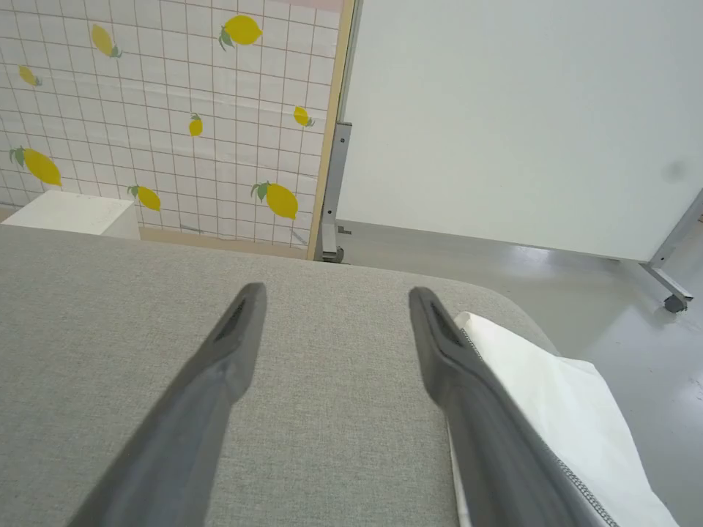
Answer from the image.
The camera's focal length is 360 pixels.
Estimate, in the real 3D scene, the distance from the glossy grey floor at (698, 365) to pixel (158, 146). [centimetres]
Answer: 151.5
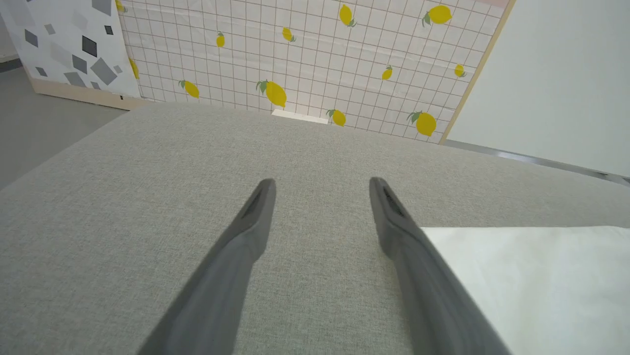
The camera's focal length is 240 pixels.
Estimate, in the real 3D scene, the distance from the pale wall at (566, 74) to the lemon-patterned grid panel at (305, 59). [centimetres]
Answer: 105.6
